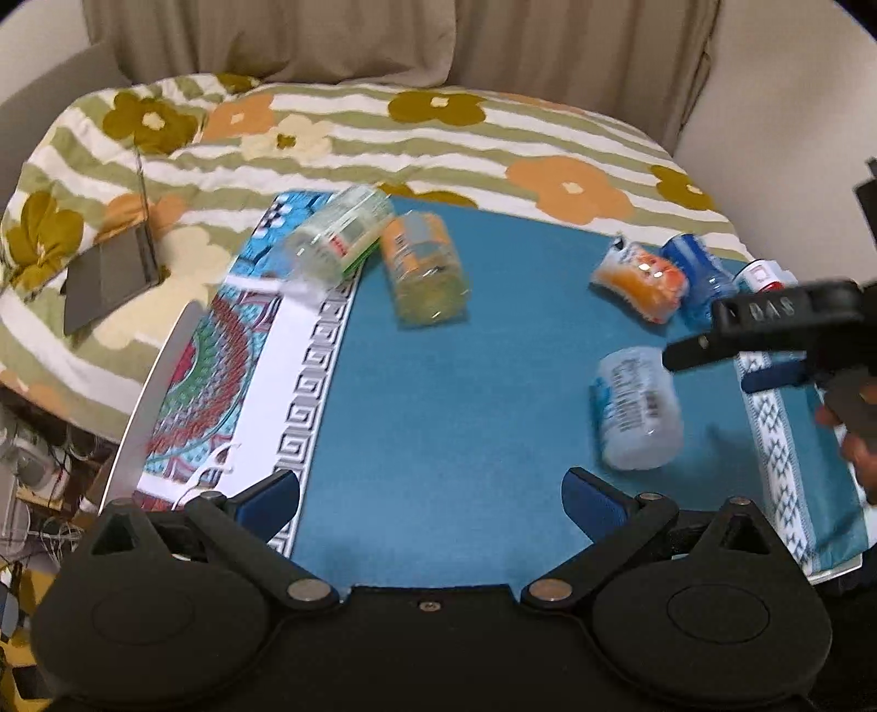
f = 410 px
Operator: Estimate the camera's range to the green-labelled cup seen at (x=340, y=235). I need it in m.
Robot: about 0.306 m
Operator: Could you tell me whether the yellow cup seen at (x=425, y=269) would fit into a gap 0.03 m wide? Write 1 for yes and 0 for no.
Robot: 0
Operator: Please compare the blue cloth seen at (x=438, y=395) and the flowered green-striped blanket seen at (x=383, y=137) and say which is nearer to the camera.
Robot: the blue cloth
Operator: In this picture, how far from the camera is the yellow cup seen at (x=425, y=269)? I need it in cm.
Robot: about 28.9 cm
